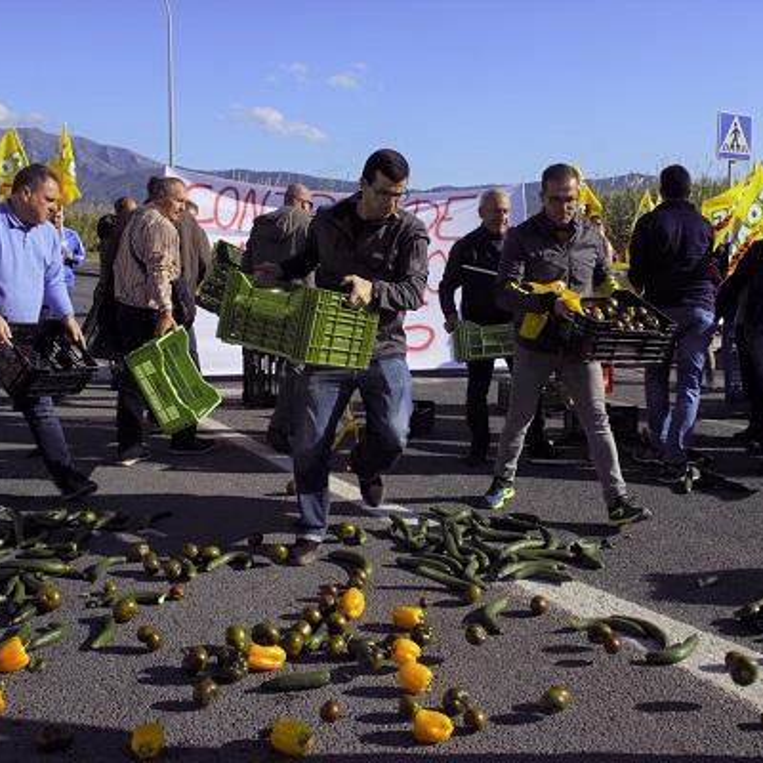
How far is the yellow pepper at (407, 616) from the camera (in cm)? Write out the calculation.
Endpoints: (391, 618), (426, 618)
Actual span ~ 15.9 cm
Span in the image = 426 - 391 = 35 px
Focal length ~ 1000 px
Distance from the camera = focal length * actual span / span in the image = 1000 * 15.9 / 35 = 454.3 cm
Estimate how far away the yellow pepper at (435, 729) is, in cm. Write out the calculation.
Endpoints: (412, 726), (454, 726)
Actual span ~ 15.4 cm
Span in the image = 454 - 412 = 42 px
Distance from the camera = focal length * actual span / span in the image = 1000 * 15.4 / 42 = 366.7 cm
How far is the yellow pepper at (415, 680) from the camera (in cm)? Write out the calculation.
Endpoints: (396, 678), (433, 678)
Actual span ~ 14.7 cm
Span in the image = 433 - 396 = 37 px
Distance from the camera = focal length * actual span / span in the image = 1000 * 14.7 / 37 = 397.3 cm
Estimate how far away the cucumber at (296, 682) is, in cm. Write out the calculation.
Endpoints: (262, 684), (331, 678)
Actual span ~ 27.9 cm
Span in the image = sqrt((331 - 262)**2 + (684 - 678)**2) = 69 px
Distance from the camera = focal length * actual span / span in the image = 1000 * 27.9 / 69 = 404.3 cm
